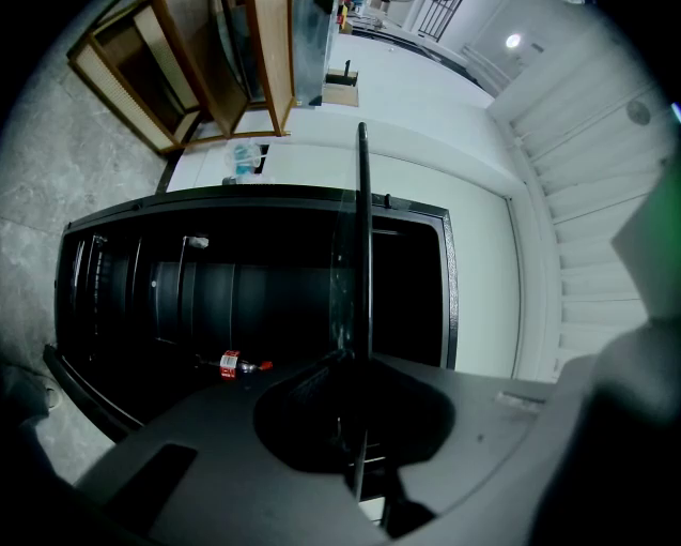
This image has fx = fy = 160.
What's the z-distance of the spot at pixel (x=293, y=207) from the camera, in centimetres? 18.6 centimetres.
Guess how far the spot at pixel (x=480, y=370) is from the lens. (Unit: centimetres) 82.8 centimetres.
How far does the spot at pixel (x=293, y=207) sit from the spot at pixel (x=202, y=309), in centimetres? 45.9 centimetres.
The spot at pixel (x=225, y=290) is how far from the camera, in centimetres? 41.8 centimetres.
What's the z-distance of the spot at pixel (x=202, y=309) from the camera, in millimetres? 397 millimetres.
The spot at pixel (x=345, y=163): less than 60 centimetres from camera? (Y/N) N.
